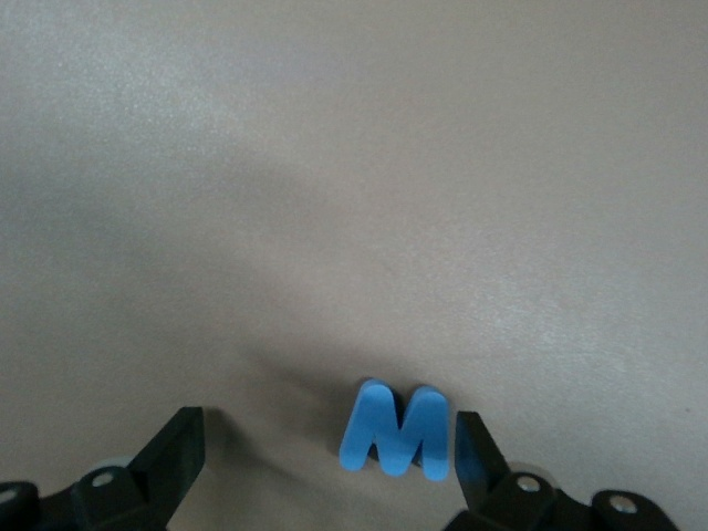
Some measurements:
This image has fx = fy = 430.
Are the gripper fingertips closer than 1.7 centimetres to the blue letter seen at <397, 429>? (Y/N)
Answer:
N
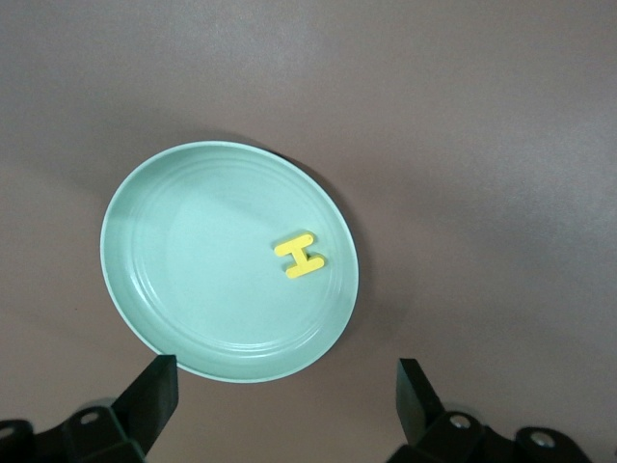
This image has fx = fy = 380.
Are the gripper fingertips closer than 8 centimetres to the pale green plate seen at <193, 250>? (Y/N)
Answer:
N
